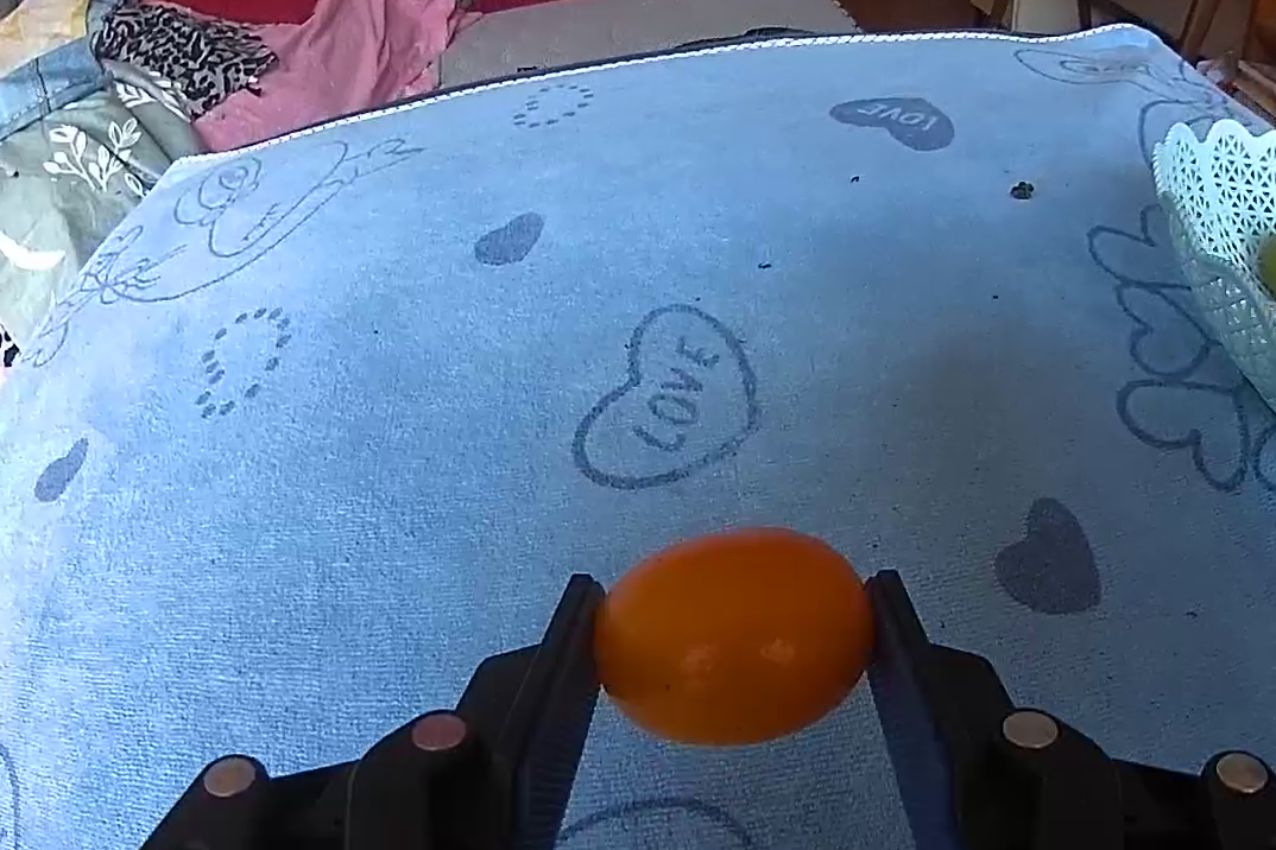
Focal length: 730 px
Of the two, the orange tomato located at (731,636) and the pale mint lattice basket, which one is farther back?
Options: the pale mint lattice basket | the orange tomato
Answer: the pale mint lattice basket
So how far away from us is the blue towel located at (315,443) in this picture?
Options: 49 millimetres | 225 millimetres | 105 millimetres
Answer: 225 millimetres
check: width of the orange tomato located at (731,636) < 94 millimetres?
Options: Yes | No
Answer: Yes
